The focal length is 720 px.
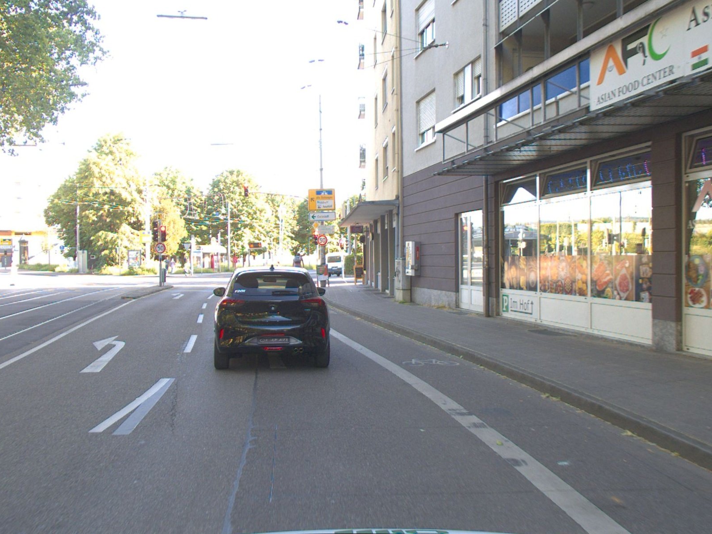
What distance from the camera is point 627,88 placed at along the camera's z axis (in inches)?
363

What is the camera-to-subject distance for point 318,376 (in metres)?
9.75

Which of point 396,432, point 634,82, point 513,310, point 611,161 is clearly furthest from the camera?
point 513,310

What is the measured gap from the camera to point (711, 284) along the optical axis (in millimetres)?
9769

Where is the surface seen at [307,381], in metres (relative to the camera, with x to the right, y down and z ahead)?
(-0.62, 1.41, 9.30)

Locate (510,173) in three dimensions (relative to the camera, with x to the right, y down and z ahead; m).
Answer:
(3.39, -1.96, 15.79)

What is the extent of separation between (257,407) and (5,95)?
31454 millimetres

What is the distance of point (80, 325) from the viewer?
56.5 feet

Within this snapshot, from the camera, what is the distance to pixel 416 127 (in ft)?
74.5

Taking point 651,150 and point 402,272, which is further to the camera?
point 402,272

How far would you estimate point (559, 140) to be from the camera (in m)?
11.6

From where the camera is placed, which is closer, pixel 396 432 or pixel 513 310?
pixel 396 432

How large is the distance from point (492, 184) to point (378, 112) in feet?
52.9

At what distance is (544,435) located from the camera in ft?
21.6

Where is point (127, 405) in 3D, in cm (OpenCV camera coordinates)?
(-248, 143, 777)

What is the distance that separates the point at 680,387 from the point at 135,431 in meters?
5.68

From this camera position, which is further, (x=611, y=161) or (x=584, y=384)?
(x=611, y=161)

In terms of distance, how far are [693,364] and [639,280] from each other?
2.42 metres

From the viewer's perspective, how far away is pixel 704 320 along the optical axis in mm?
9910

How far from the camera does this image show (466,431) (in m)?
6.65

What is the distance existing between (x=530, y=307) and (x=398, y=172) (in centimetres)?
1053

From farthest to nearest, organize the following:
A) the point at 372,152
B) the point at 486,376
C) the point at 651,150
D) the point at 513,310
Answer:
the point at 372,152
the point at 513,310
the point at 651,150
the point at 486,376

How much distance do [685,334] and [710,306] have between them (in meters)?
0.63
